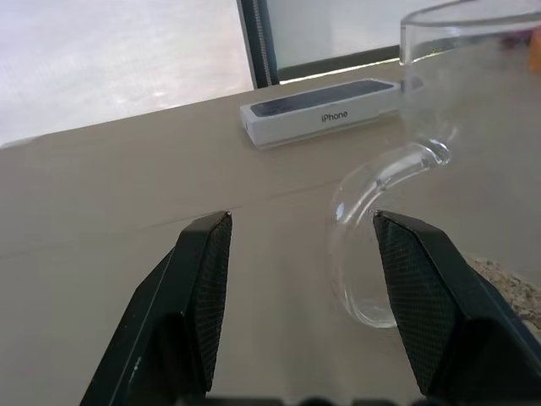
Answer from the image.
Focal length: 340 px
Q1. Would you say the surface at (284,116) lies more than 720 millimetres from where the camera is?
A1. Nope.

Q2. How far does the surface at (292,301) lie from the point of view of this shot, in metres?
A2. Around 0.146 metres.

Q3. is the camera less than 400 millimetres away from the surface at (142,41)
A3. Nope.

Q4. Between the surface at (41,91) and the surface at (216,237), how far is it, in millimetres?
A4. About 781 millimetres, straight-line.

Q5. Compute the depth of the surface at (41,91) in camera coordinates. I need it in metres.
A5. 0.672 metres from the camera.

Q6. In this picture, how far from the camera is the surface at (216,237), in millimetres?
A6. The depth is 83 millimetres.

